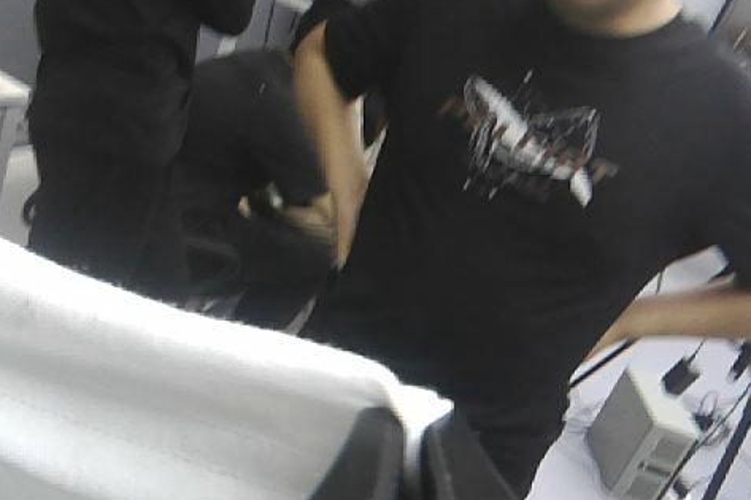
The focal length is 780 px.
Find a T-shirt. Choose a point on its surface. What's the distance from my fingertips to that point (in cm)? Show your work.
Where the fingertips would meet: at (410, 463), depth ≈ 12.2 cm
T-shirt: at (559, 162), depth ≈ 76.4 cm
Ahead = object depth − fingertip depth = 76.4 − 12.2 = 64.2 cm
Right of the fingertips ≈ 15.3 cm
Down from the fingertips ≈ -12.4 cm
Distance = √(ahead² + right² + down²) = √(64.2² + 15.3² + (-12.4)²) = 67.2 cm
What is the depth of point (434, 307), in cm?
87.3
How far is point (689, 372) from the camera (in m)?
1.849
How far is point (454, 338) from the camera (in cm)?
87.8
